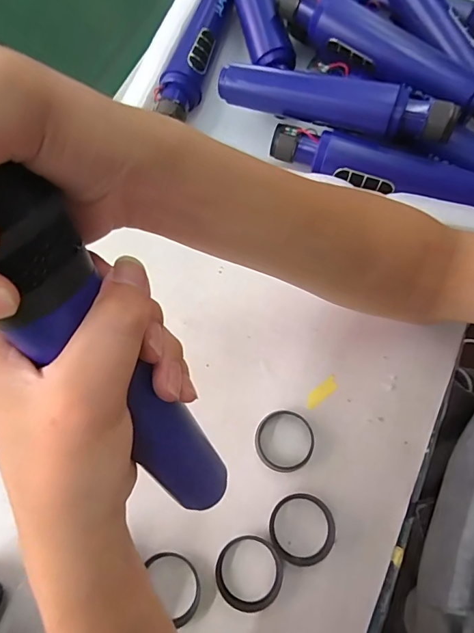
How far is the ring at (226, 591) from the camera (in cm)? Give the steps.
Endpoints: (249, 534), (249, 613)
Physical size ≈ 5.3 cm
Size in the image = 613 − 534 = 79 px
Focal length ≈ 430 px
Distance from the camera = focal length × physical size ÷ size in the image = 430 × 5.3 ÷ 79 = 28.8 cm
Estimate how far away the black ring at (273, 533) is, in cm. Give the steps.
Endpoints: (302, 492), (302, 567)
Physical size ≈ 5.1 cm
Size in the image = 567 − 492 = 75 px
Distance from the camera = focal length × physical size ÷ size in the image = 430 × 5.1 ÷ 75 = 29.2 cm
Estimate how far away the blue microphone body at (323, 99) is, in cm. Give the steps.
Endpoints: (217, 83), (456, 123)
Physical size ≈ 19.6 cm
Size in the image = √((456 − 217)² + (123 − 83)²) = 242 px
Distance from the camera = focal length × physical size ÷ size in the image = 430 × 19.6 ÷ 242 = 34.8 cm
